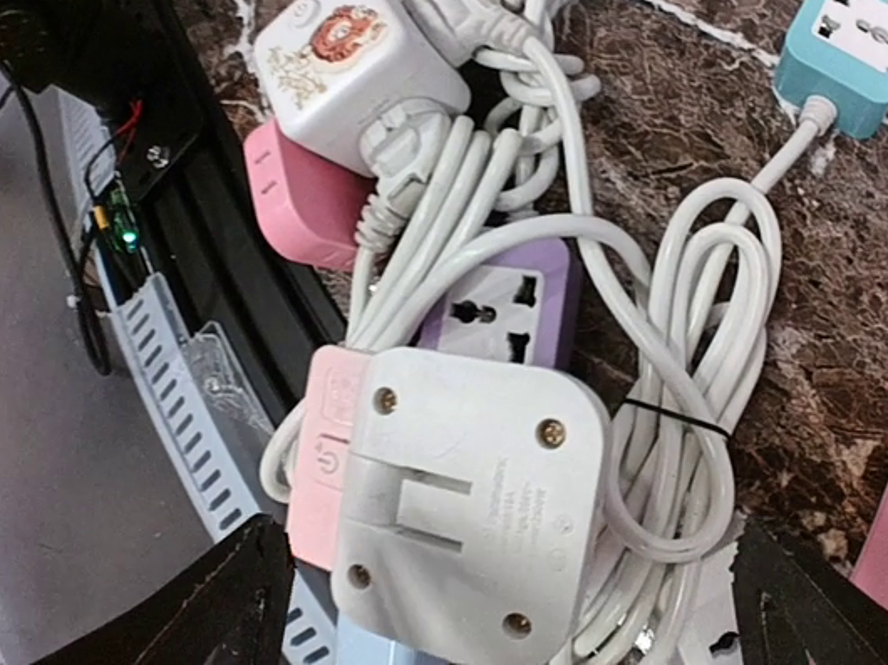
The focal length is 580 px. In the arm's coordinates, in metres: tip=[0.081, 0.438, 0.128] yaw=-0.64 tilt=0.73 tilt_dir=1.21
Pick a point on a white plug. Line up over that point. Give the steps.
White plug: at (473, 464)
Spot straight below the gripper: (522, 547)
Error right in the picture ≈ -0.010 m
Error up in the picture ≈ 0.016 m
Picture right, in the arm's axes = (cos(yaw), sin(yaw)) = (cos(-0.64), sin(-0.64)) = (0.802, -0.597)
Picture up, in the arm's axes = (-sin(yaw), cos(yaw)) = (0.597, 0.802)
Move = error right × picture right + error up × picture up = -0.010 × (0.802, -0.597) + 0.016 × (0.597, 0.802) = (0.002, 0.019) m
Target = tip + move = (0.081, 0.438) + (0.002, 0.019) = (0.083, 0.457) m
Length of the move = √(0.002² + 0.019²) = 0.019 m
Lined up before moving (within 0.02 m)? 0.019 < 0.02, so yes
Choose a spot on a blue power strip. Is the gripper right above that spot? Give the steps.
Blue power strip: at (853, 37)
Spot straight below the gripper: (522, 547)
Error right in the picture ≈ 0.113 m
Error up in the picture ≈ 0.154 m
Picture right, in the arm's axes = (cos(yaw), sin(yaw)) = (cos(-0.64), sin(-0.64)) = (0.802, -0.597)
Picture up, in the arm's axes = (-sin(yaw), cos(yaw)) = (0.597, 0.802)
Move = error right × picture right + error up × picture up = 0.113 × (0.802, -0.597) + 0.154 × (0.597, 0.802) = (0.183, 0.056) m
Target = tip + move = (0.081, 0.438) + (0.183, 0.056) = (0.264, 0.494) m
Length of the move = √(0.183² + 0.056²) = 0.191 m
Lined up (within 0.02 m)? 0.191 ≥ 0.02, so no
